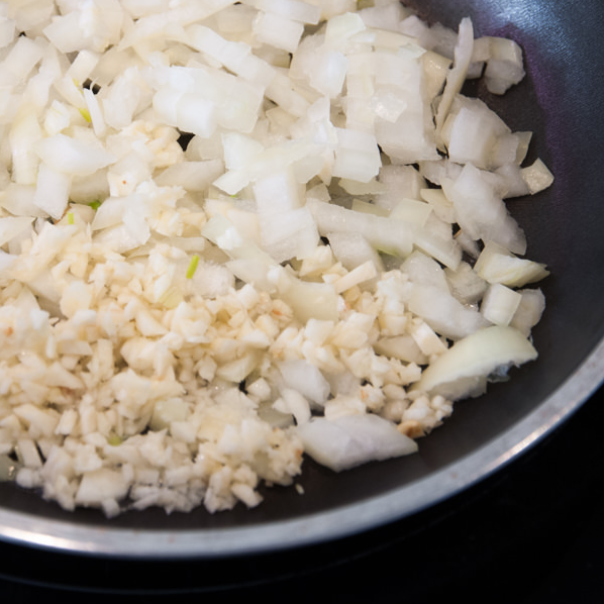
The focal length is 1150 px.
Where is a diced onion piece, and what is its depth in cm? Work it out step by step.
Pixel: (475, 363)
Endpoints: (410, 391), (525, 338)
Span in the image = sqrt((525 - 410)**2 + (391 - 338)**2) = 127 px
Actual span ~ 2.3 cm
Distance from the camera = focal length * actual span / span in the image = 1150 * 2.3 / 127 = 20.8 cm
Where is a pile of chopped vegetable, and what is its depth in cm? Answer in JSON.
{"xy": [159, 205], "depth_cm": 22.6}
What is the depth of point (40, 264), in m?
0.219
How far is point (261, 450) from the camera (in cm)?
20.2
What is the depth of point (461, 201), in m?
0.235
